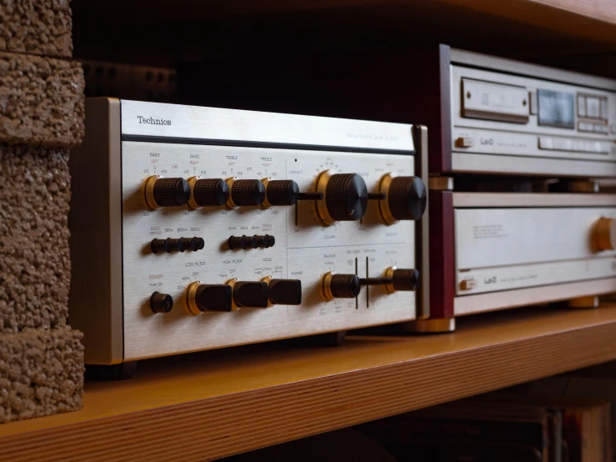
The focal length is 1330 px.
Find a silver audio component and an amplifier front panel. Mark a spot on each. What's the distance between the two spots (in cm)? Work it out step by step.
Silver audio component: at (237, 228), depth ~ 96.1 cm
Amplifier front panel: at (254, 263), depth ~ 97.2 cm
Offset in the image plane ~ 2.8 cm
Depth offset = 97.2 - 96.1 = 1.1 cm
Distance = sqrt(offset in the image plane**2 + depth offset**2) = sqrt(2.8**2 + 1.1**2) = 3.0 cm
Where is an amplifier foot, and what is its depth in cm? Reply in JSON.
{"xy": [111, 371], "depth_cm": 91.8}
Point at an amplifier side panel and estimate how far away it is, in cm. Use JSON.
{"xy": [98, 233], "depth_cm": 88.3}
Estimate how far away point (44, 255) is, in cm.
80.6
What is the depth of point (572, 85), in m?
1.368
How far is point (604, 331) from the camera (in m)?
1.289
